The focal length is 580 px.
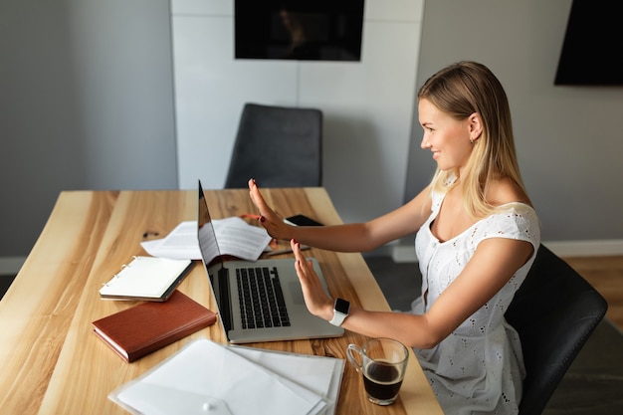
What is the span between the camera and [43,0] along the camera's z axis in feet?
8.96

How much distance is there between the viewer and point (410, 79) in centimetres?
300

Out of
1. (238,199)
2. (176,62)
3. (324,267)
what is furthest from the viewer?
(176,62)

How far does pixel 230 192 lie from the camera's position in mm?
2150

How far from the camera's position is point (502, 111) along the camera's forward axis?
52.3 inches

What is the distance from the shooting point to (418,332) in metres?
1.20

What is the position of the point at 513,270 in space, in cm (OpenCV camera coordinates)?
(43, 14, 125)

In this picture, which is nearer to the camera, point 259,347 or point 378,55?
point 259,347

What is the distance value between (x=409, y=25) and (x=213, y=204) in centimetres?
150

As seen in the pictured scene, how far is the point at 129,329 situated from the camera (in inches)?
47.5

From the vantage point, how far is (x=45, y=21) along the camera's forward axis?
2.76 m

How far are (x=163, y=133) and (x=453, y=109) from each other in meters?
2.05

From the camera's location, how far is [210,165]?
3.02 m

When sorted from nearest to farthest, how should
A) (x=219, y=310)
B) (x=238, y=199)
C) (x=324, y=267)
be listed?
(x=219, y=310)
(x=324, y=267)
(x=238, y=199)

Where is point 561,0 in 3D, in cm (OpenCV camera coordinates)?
(131, -108, 304)

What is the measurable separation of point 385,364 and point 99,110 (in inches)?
94.7

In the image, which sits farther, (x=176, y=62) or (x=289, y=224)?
(x=176, y=62)

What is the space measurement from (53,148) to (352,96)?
156cm

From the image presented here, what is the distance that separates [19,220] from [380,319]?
2.50 m

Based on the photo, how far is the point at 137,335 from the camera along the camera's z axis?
3.89 ft

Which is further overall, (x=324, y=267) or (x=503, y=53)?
(x=503, y=53)

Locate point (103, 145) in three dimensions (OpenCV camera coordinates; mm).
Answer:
(-1084, -321, 3025)

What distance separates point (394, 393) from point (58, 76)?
2495 millimetres
